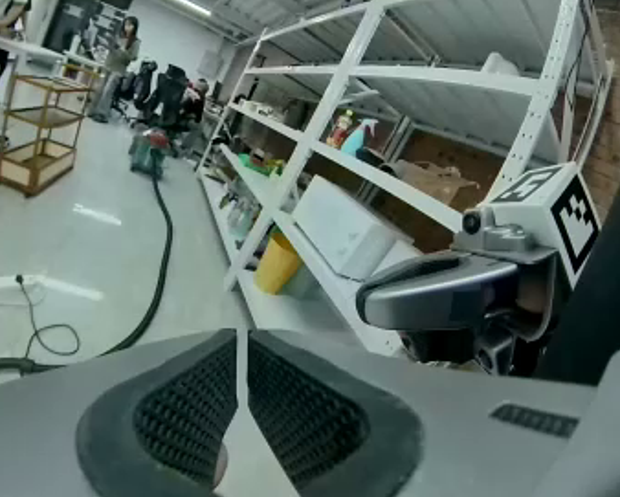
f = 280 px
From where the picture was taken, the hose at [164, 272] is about 1.49 meters away.
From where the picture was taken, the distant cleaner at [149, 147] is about 2.33 meters away.
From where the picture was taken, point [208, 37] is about 4.82 meters away.
